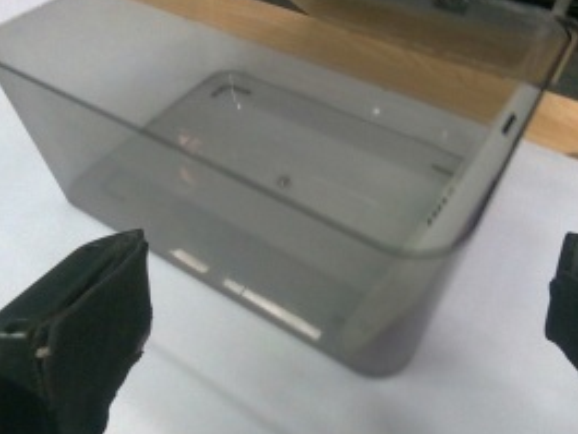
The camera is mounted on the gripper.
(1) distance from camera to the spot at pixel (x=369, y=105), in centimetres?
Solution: 33.9
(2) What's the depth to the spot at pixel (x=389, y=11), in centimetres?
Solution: 27.6
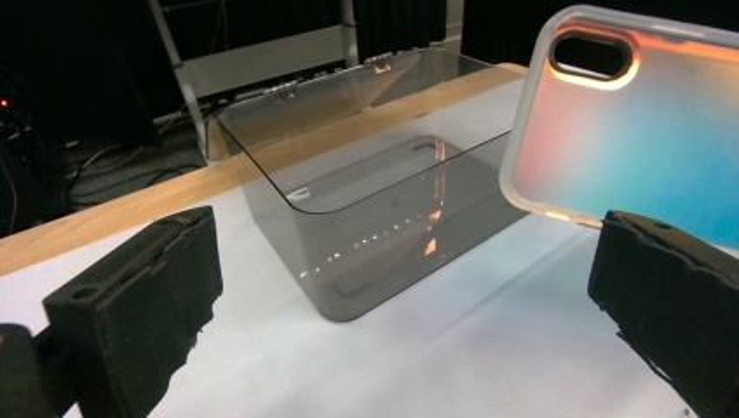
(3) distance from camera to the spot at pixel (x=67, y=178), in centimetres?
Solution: 160.6
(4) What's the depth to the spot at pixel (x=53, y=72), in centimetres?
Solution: 141.3
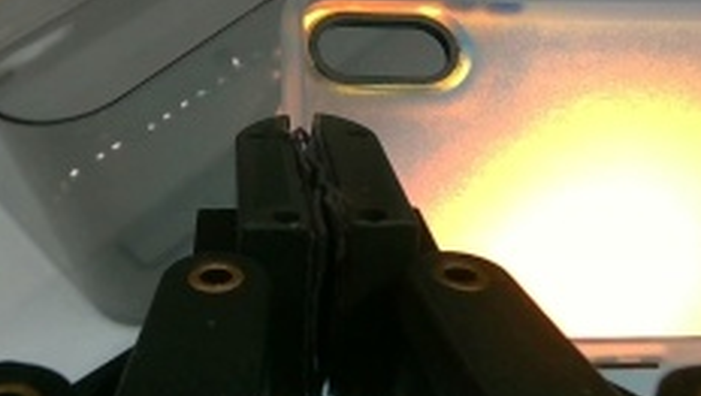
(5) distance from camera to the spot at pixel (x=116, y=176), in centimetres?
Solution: 14.9
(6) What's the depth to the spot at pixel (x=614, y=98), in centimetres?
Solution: 11.7
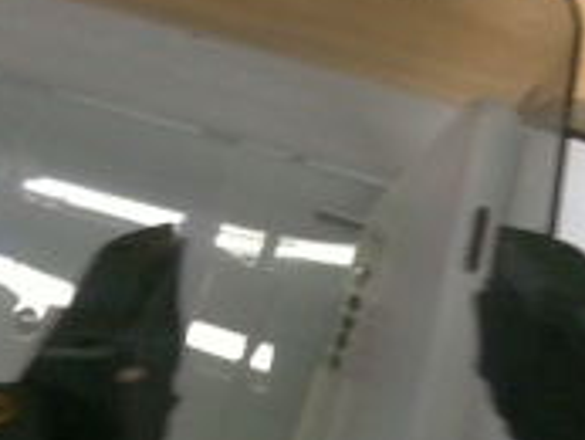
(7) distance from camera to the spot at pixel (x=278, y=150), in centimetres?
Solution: 25.1
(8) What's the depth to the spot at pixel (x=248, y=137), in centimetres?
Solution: 25.3
